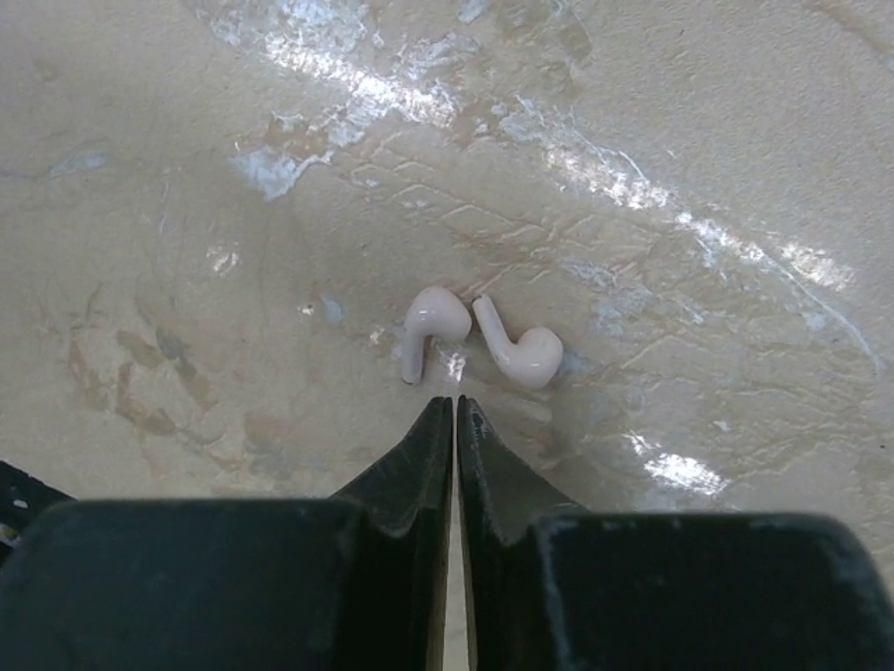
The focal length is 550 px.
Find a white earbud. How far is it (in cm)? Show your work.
Location: (528, 362)
Endpoints: (480, 327), (558, 369)
Apparent size = sqrt((558 - 480)^2 + (369 - 327)^2) = 89 px
Physical size ≈ 2.5 cm
Depth = focal length * physical size / apparent size = 550 * 2.5 / 89 = 15.4 cm
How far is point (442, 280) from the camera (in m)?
0.167
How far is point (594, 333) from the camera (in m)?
0.161
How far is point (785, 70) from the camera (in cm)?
14.2
